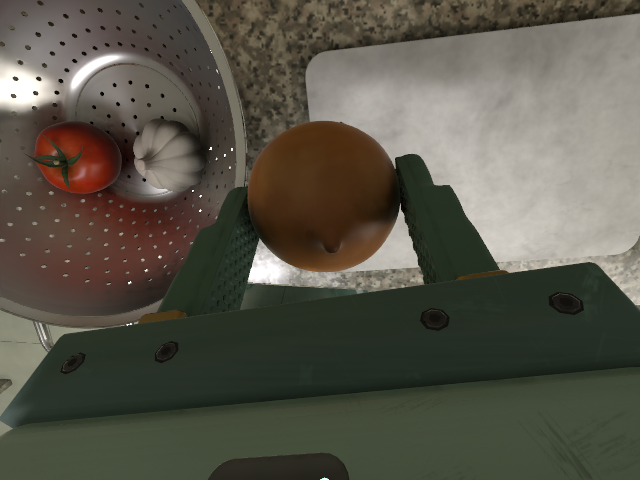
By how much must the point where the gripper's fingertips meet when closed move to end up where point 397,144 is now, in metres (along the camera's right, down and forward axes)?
(0.063, -0.058, 0.135)

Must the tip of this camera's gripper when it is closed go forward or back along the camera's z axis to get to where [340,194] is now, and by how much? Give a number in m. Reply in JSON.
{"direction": "back", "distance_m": 0.037}

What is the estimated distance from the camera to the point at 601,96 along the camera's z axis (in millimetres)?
266

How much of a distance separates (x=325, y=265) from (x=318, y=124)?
52 millimetres

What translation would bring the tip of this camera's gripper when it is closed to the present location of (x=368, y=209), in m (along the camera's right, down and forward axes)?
(0.015, 0.011, -0.032)

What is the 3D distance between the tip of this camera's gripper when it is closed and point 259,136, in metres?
0.17

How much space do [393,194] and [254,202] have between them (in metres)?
0.05

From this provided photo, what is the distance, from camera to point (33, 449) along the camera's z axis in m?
0.06

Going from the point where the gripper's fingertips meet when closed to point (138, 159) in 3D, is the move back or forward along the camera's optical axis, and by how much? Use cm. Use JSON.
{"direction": "forward", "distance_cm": 9.0}

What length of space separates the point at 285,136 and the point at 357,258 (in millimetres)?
53

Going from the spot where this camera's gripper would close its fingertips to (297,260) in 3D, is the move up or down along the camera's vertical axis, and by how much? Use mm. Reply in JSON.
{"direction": "down", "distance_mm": 29}

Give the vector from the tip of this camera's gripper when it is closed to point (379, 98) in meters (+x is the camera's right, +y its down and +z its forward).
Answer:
(0.046, -0.092, 0.124)

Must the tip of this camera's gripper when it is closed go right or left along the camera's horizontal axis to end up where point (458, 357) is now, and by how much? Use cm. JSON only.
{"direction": "right", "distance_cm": 1.9}

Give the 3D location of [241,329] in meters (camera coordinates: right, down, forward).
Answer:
(-0.015, 0.017, 0.066)

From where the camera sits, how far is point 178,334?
0.227 feet

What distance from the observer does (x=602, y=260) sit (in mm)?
321

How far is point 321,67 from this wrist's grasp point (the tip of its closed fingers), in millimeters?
165

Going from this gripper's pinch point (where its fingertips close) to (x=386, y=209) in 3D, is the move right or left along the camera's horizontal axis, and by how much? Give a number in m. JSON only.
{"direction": "right", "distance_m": 0.022}

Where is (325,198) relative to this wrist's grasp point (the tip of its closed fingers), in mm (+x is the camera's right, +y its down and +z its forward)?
(0, 8, -38)

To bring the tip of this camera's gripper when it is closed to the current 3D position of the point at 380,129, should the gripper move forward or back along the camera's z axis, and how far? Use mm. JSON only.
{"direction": "forward", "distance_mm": 132}
